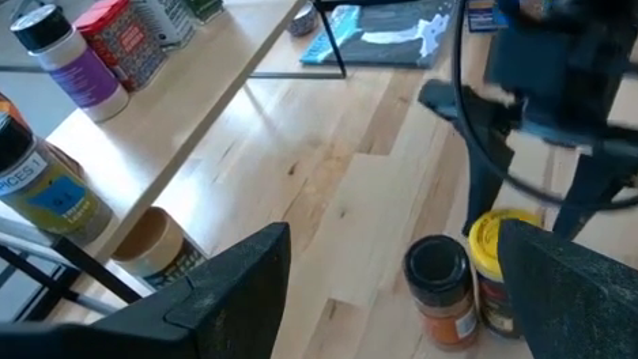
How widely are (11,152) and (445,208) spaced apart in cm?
35.8

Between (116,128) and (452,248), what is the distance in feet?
1.135

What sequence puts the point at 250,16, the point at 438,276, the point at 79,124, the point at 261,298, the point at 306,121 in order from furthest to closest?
the point at 306,121 > the point at 250,16 > the point at 79,124 > the point at 438,276 > the point at 261,298

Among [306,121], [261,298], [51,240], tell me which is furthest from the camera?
[306,121]

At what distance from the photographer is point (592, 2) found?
0.746 feet

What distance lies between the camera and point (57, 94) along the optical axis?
291.2 centimetres

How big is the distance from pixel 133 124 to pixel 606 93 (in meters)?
0.405

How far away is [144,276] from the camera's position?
15.33 inches

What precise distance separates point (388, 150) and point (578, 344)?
0.452 meters

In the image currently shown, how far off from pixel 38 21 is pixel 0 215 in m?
0.172

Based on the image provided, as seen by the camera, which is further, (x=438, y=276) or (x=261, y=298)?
(x=438, y=276)

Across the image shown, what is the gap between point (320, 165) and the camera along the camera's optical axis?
53.8 cm

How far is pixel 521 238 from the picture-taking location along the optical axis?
0.090m

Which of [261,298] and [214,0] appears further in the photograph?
[214,0]

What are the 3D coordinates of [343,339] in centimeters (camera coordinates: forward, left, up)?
(38.9, -2.2, -14.0)

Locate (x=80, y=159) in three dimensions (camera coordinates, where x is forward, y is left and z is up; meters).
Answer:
(0.433, 0.226, 0.019)

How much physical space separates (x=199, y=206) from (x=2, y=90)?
3469 millimetres

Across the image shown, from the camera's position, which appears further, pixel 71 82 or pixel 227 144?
pixel 227 144

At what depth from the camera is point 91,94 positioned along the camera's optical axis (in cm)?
44.9

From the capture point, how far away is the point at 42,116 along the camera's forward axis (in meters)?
2.773

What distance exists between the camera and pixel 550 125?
255mm

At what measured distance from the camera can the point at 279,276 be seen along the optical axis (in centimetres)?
10.0

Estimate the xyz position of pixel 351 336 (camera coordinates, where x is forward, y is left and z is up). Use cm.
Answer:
(38.8, -2.9, -13.7)
